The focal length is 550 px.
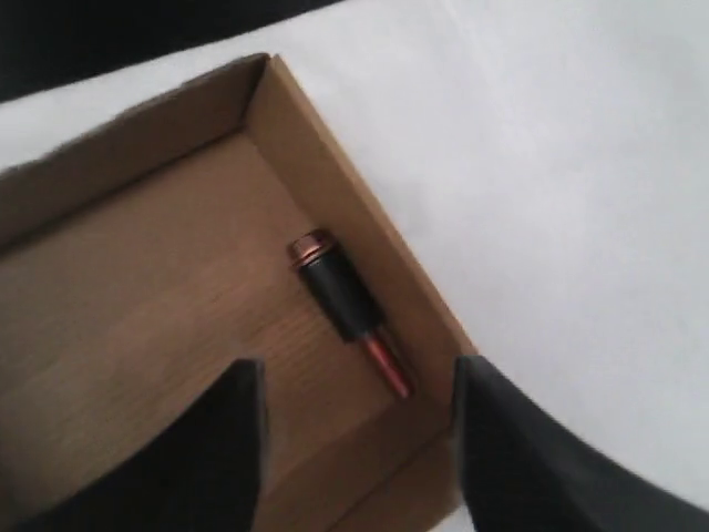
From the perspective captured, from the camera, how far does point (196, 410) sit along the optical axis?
0.092 metres

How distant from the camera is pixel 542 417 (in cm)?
8.8

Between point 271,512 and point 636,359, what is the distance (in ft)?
0.556

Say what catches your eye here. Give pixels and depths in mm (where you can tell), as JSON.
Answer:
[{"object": "sleeved bolt", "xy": [335, 297], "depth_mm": 202}, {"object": "cardboard box", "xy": [345, 188]}]

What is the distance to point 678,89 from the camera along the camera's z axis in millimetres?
284

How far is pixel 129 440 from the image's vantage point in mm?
181

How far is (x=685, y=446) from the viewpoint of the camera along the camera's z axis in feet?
0.815

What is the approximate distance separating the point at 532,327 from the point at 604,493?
6.75 inches

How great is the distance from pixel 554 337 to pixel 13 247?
0.208 m

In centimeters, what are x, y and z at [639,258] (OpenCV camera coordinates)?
(13.2, 0.8, 25.7)

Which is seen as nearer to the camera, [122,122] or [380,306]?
[122,122]

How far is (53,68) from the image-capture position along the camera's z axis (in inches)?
7.68

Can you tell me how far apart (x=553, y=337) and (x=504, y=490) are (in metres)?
0.161

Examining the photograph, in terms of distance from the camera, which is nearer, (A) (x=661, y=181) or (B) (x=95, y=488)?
(B) (x=95, y=488)

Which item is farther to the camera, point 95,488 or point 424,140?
point 424,140

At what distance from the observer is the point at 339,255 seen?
0.672 feet

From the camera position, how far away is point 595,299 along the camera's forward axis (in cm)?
24.5

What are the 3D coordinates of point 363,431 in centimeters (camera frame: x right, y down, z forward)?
(0.3, 7.2, 20.8)
